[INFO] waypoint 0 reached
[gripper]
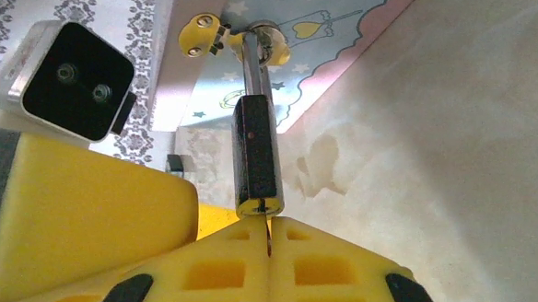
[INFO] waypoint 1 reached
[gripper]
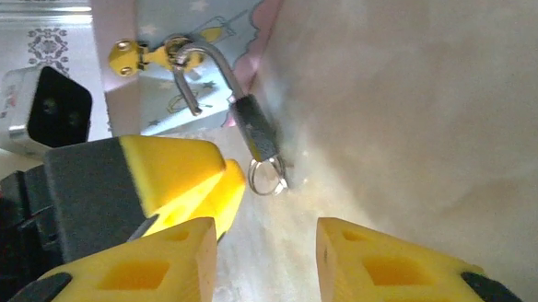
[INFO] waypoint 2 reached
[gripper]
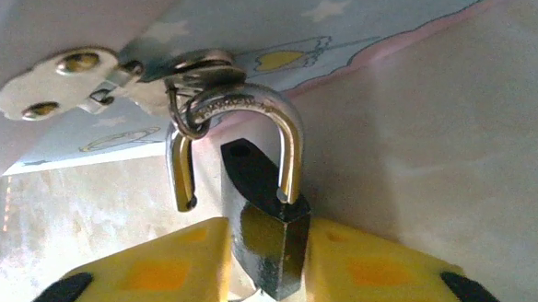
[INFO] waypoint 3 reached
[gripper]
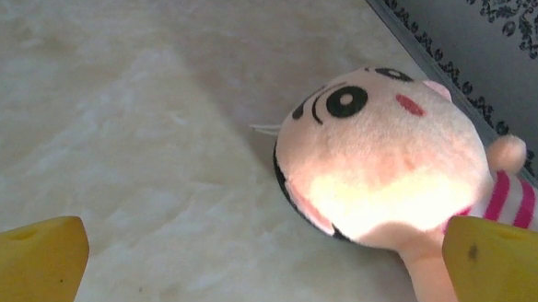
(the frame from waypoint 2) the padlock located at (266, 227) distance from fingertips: 1.2 cm
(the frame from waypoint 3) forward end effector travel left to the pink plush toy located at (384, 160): 6.6 cm
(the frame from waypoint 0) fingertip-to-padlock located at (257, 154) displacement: Left by 0.2 cm / up by 1.9 cm / forward by 0.8 cm
